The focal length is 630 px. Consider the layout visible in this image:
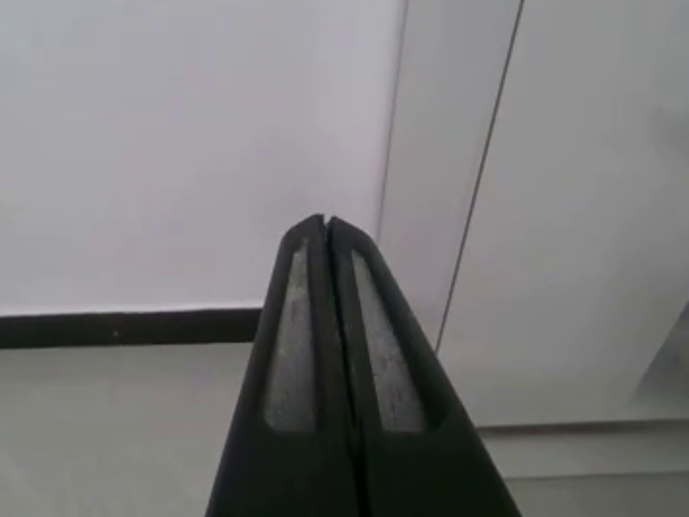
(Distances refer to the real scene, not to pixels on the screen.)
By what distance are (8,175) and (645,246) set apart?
78.1 centimetres

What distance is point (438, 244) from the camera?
0.679m

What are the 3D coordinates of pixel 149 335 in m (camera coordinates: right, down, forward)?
(-0.328, 0.129, 1.020)

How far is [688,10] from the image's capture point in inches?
20.13

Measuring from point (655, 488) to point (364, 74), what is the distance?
759mm

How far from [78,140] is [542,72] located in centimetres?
58.2

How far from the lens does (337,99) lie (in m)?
0.830

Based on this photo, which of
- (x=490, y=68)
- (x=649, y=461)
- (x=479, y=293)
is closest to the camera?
(x=490, y=68)

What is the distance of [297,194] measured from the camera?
91.3 centimetres

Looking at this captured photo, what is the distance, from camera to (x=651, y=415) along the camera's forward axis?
35.86 inches

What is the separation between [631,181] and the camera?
0.613 metres

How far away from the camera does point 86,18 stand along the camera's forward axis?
711 mm

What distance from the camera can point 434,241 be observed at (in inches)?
27.22

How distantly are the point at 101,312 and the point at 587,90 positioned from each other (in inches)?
30.58

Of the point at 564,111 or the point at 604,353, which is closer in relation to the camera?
the point at 564,111

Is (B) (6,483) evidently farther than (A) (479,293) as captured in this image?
Yes

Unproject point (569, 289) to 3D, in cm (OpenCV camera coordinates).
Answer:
(23.7, 3.3, 70.2)

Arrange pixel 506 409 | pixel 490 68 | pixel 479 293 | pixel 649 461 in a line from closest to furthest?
1. pixel 490 68
2. pixel 479 293
3. pixel 506 409
4. pixel 649 461

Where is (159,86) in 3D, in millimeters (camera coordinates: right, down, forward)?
(-236, -218, 777)

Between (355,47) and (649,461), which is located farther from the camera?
(649,461)

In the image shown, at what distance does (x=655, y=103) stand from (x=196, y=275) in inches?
26.33

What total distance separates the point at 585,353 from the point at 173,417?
0.595 metres

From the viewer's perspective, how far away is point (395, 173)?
83.4 centimetres
